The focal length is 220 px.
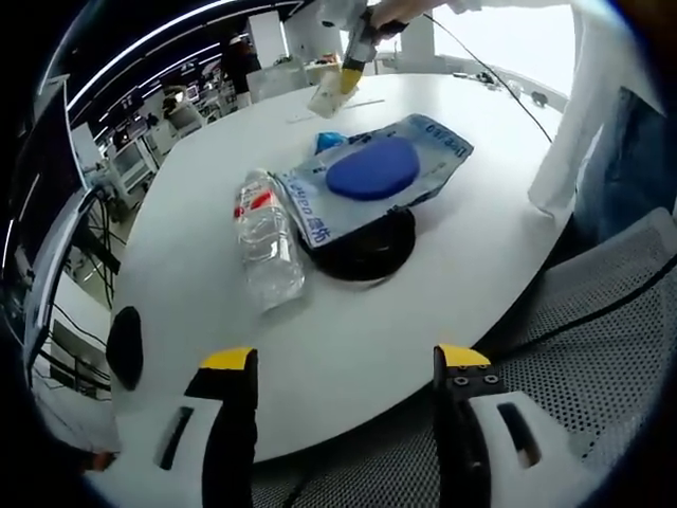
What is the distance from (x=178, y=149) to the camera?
633 millimetres

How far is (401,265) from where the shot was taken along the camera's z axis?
19.2 cm

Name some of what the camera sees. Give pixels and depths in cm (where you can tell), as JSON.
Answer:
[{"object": "round white table", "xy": [212, 307], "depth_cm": 18.7}, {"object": "clear water bottle", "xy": [268, 246]}, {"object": "black disc", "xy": [365, 252], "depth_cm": 19.5}, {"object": "blue wipes pack", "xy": [372, 180], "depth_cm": 21.4}]

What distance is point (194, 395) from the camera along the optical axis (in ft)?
0.19

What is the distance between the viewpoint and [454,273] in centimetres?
18.0

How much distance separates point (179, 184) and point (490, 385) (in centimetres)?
58.4

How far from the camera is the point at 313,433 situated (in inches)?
4.50

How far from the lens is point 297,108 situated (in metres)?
0.59

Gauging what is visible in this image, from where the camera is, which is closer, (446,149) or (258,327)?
(258,327)

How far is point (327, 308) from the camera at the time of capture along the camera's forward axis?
176 millimetres

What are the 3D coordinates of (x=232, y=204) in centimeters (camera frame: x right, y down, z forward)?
(-16.5, -6.7, 29.0)

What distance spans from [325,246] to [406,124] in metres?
0.19

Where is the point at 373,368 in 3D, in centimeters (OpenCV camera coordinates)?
(2.0, 8.3, 14.2)

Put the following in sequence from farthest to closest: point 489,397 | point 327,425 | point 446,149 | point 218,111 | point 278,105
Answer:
point 218,111, point 278,105, point 446,149, point 327,425, point 489,397

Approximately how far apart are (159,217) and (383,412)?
470 millimetres

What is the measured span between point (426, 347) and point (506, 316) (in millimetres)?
77

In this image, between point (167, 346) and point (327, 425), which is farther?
point (167, 346)

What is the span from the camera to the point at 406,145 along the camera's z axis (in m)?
0.23
